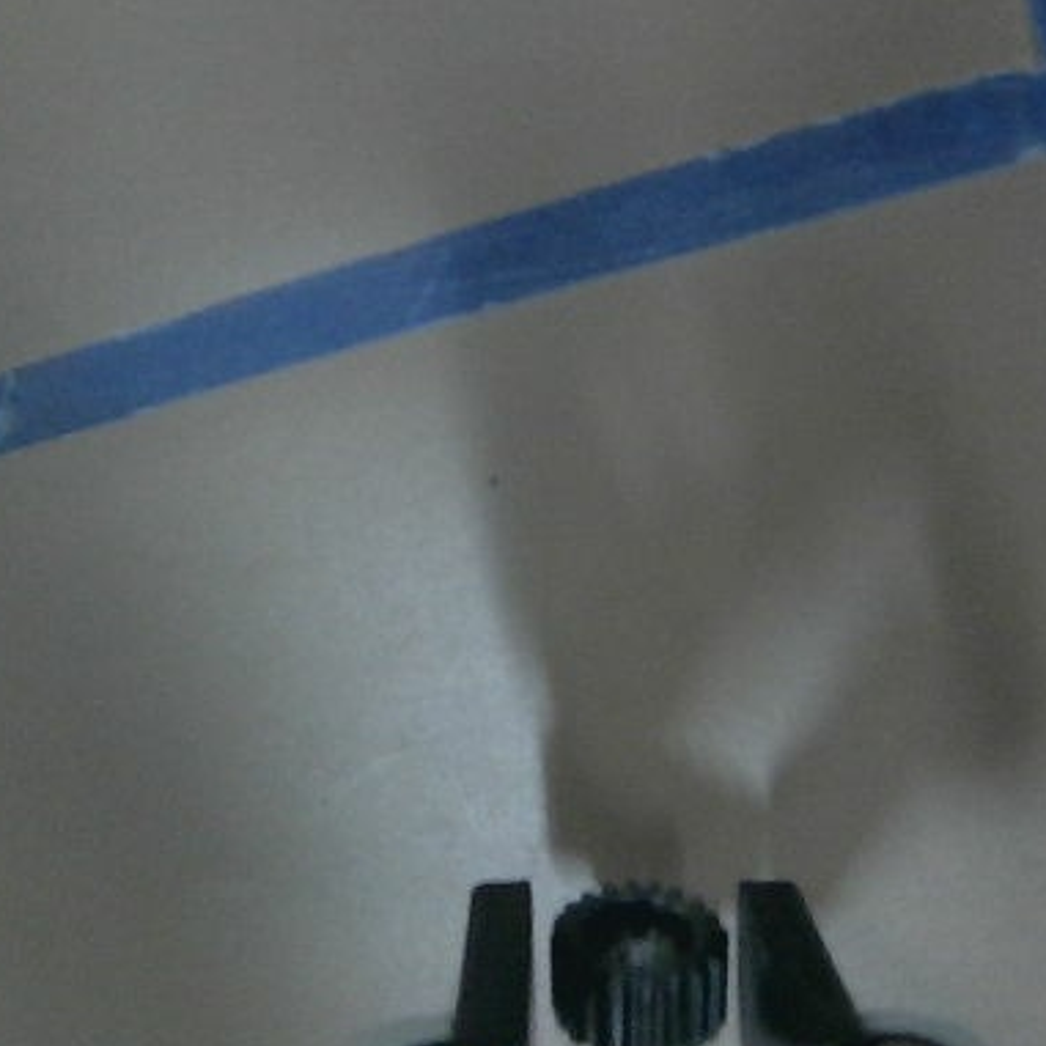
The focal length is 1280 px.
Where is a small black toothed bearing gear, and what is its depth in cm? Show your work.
Pixel: (638, 954)
Edges: (553, 973), (726, 973)
Apparent span = 726 - 553 = 173 px
Real span ≈ 2.0 cm
Depth = focal length × real span / apparent span = 1280 × 2.0 / 173 = 14.8 cm
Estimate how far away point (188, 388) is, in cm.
16.5
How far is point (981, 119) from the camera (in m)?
0.140
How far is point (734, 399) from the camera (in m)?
0.153
